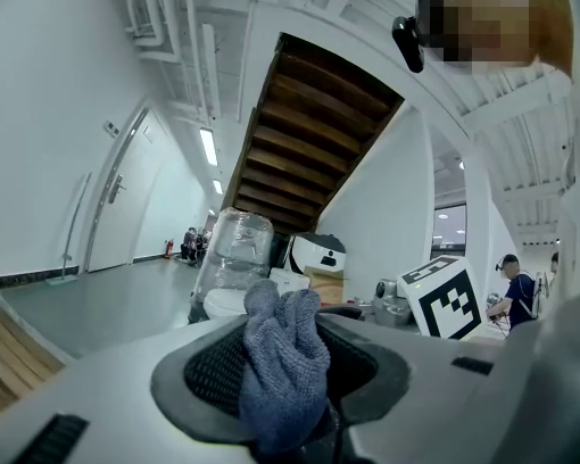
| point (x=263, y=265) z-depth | 59 inches |
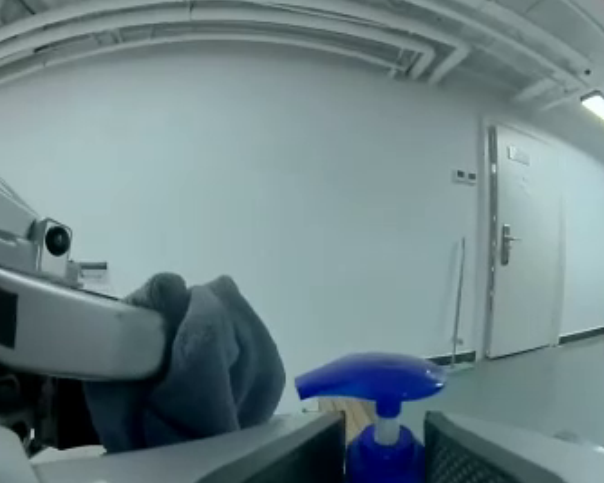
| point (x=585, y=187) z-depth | 74 inches |
